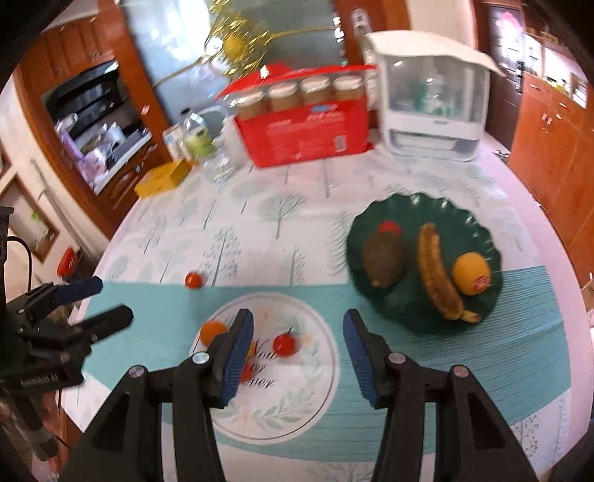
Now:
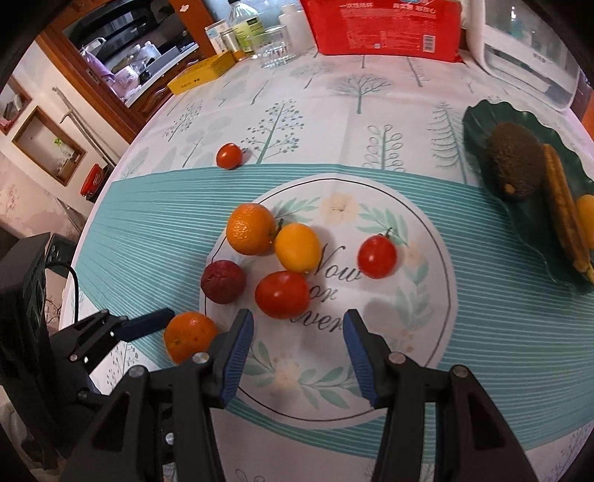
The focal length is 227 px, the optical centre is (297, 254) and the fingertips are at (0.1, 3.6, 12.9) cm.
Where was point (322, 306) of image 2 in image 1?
[259, 374]
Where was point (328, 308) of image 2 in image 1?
[263, 375]
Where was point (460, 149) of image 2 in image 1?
[348, 256]
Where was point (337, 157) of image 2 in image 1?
[262, 278]
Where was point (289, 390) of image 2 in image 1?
[248, 423]
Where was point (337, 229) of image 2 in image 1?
[263, 330]
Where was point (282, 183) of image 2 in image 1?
[229, 301]
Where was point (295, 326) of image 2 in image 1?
[246, 387]
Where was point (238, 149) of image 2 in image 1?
[199, 274]
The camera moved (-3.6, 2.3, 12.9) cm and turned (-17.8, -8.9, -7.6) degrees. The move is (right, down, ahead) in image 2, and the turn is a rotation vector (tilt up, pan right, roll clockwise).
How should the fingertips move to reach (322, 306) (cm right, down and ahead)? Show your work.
Match in image 1: (259, 374)
Lens distortion: too large to triangulate
Estimated depth ≈ 15.6 cm
Right of the camera = (x - centre x) · depth / focal length = (322 - 297) · 15.6 / 227 = 1.7 cm
Down from the camera = (y - centre y) · depth / focal length = (306 - 254) · 15.6 / 227 = 3.6 cm
From the fingertips = (right, down, depth) - fingertips = (1.7, 3.6, 15.6) - (0.1, 3.6, 12.9) = (1.6, 0.0, 2.7) cm
Between the fingers? no
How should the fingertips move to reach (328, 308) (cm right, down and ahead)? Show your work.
Match in image 1: (263, 375)
Lens distortion: too large to triangulate
Estimated depth ≈ 15.4 cm
Right of the camera = (x - centre x) · depth / focal length = (328 - 297) · 15.4 / 227 = 2.1 cm
Down from the camera = (y - centre y) · depth / focal length = (308 - 254) · 15.4 / 227 = 3.7 cm
From the fingertips = (right, down, depth) - fingertips = (2.1, 3.7, 15.4) - (0.1, 3.6, 12.9) = (2.0, 0.1, 2.5) cm
Between the fingers? no
